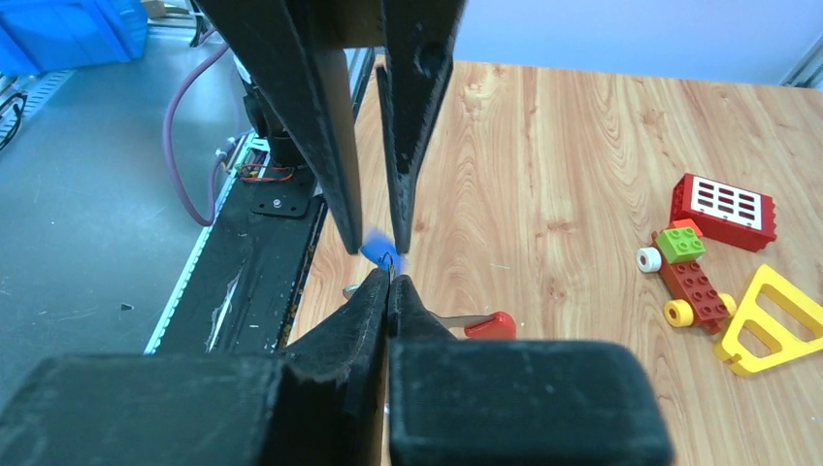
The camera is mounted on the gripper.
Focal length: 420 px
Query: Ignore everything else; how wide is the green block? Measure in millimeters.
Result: 39 mm.
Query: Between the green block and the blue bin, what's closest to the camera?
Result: The green block.
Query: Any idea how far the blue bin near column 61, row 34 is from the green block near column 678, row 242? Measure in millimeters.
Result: 902 mm.
